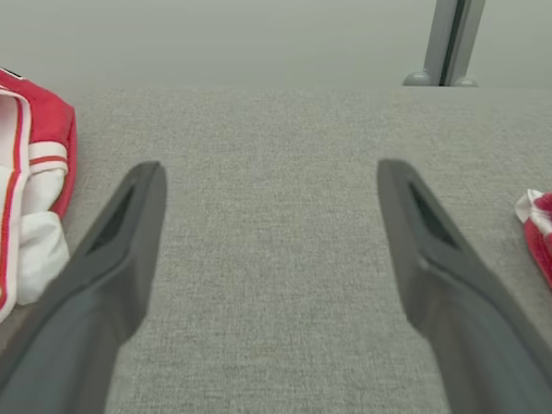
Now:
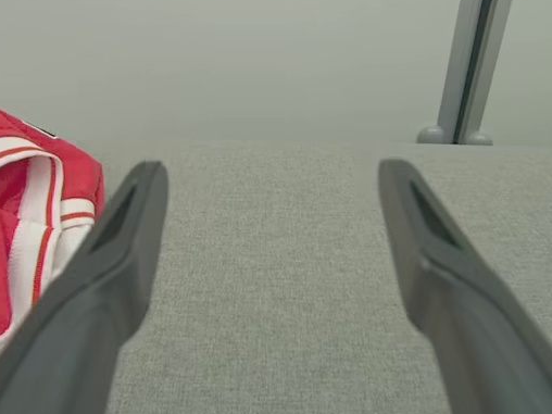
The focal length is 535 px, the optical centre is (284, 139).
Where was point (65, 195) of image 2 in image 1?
[34, 137]
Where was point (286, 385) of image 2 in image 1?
[275, 328]
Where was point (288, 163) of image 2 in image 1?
[272, 106]
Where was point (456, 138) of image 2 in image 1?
[443, 80]
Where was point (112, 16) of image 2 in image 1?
out of view
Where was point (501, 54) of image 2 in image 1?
out of view
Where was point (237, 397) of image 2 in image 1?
[224, 341]
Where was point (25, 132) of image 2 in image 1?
out of view
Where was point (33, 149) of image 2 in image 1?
out of view
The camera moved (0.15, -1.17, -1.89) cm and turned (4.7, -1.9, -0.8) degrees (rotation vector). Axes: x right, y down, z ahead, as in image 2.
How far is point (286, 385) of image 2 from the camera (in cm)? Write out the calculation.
Same point in image 1: (275, 328)
Lens distortion: small
Without the rotation = (275, 328) rotated by (-4.7, 1.9, 0.8) degrees = (290, 379)
Shift in y = 379 - 385 = -6 px, too small to triangulate
Depth ≈ 25.1 cm
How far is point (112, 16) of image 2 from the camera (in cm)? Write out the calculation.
Same point in image 1: out of view, so can't triangulate
Depth ≈ 75.3 cm
